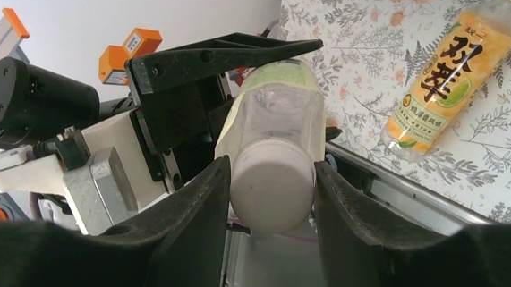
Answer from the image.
In a horizontally flipped copy of this image, which side of the amber bottle seen at (439, 82) would the pale cap seen at (272, 192) be on, left or right?
=> right
If the amber bottle seen at (439, 82) were slid left in the camera's view with the gripper held still, would the two get closer?
=> yes
